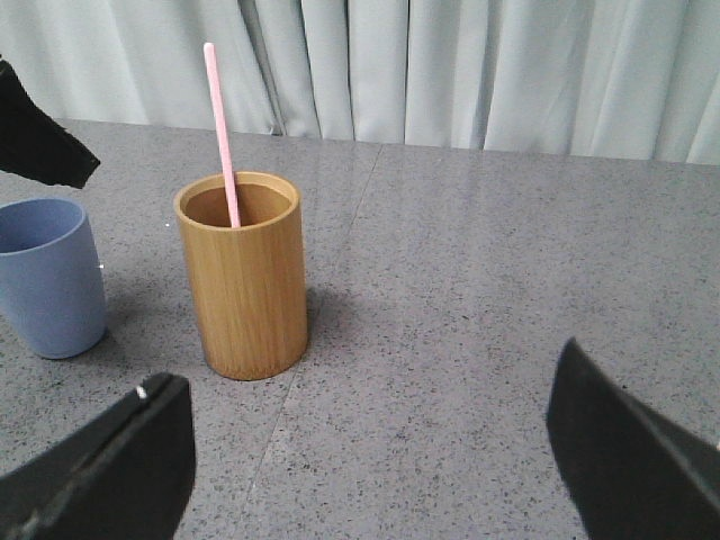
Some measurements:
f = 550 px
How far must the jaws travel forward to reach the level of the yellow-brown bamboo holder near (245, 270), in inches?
About 9 in.
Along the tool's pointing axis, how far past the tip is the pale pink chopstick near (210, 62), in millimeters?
273 mm ahead.
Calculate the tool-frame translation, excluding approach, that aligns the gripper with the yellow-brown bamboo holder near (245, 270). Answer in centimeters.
Move the gripper 7 cm left and 6 cm down.
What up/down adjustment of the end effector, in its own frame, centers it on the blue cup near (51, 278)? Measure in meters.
In the gripper's frame, the vertical correction needed to align with the blue cup near (51, 278) is 0.08 m down.
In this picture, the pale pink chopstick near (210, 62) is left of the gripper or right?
The pale pink chopstick near (210, 62)? left.
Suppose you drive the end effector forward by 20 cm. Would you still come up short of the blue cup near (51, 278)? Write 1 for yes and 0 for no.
1
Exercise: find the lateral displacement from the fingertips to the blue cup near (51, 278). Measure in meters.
It comes to 0.21 m left.
